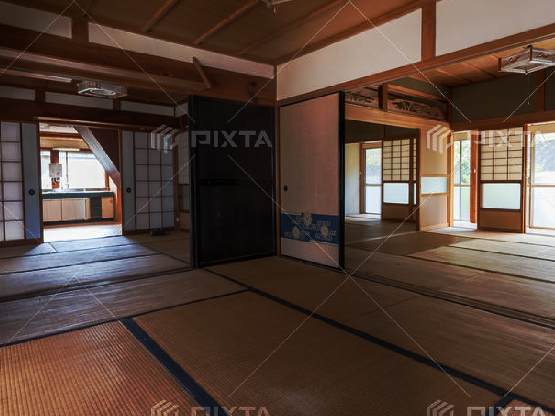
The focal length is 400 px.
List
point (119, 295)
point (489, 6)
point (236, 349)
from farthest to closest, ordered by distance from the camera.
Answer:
point (119, 295) > point (489, 6) > point (236, 349)

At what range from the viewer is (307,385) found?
1.76 meters

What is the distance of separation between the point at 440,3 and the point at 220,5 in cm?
177

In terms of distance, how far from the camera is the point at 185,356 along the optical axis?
2.09m

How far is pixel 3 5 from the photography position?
327 cm

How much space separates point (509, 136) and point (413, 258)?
144 inches

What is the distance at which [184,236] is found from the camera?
22.8ft

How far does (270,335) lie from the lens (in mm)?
2350

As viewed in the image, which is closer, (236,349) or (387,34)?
(236,349)

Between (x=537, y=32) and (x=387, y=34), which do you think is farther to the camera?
(x=387, y=34)

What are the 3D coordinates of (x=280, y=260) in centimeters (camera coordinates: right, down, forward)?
(5, 60, 456)

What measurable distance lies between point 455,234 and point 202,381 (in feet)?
18.7

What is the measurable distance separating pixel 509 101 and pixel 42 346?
6886mm

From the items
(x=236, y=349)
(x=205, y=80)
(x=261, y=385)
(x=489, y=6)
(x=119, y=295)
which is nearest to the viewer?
(x=261, y=385)

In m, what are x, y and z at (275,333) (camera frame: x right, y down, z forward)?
(0.00, 0.75, 2.37)

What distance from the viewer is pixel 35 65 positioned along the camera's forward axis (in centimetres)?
347

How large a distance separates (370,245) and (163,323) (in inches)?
139

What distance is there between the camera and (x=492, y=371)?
5.94ft

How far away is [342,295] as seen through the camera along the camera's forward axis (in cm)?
310

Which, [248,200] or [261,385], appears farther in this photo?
[248,200]

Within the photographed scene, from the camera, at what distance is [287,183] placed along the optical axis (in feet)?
15.3

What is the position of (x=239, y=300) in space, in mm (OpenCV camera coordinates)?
(-282, 704, 3048)

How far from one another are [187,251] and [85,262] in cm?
121
